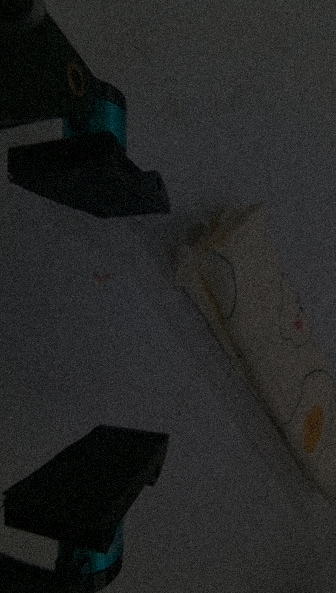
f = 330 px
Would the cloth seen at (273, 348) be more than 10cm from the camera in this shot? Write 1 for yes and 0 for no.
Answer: 1
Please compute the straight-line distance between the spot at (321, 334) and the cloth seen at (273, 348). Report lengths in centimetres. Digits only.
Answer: 13.2
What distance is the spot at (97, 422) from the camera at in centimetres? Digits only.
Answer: 17.2
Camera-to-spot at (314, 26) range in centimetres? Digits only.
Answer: 27.6
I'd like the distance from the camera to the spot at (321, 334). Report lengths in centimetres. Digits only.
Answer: 31.8
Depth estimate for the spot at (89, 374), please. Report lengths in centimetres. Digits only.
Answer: 16.7
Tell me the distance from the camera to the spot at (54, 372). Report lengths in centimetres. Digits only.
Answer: 15.6
